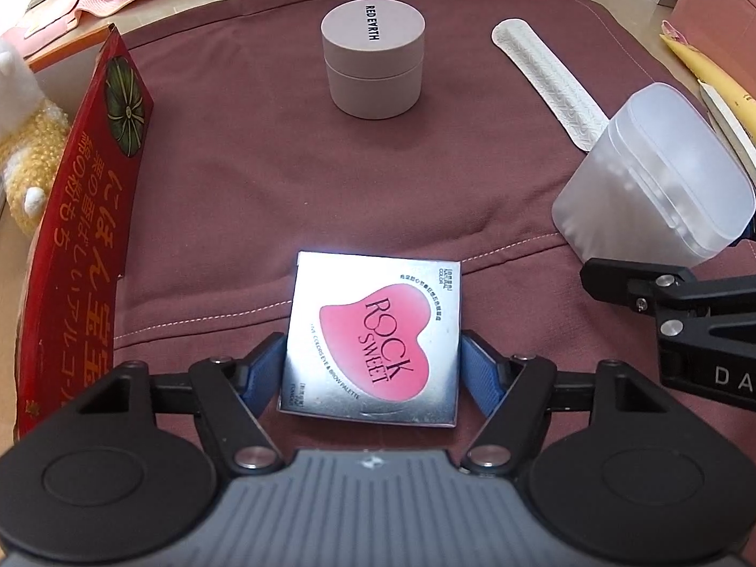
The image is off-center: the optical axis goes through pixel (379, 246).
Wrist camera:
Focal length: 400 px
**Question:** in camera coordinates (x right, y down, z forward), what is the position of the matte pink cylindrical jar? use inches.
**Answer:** [0.0, -4.0, 7.3]

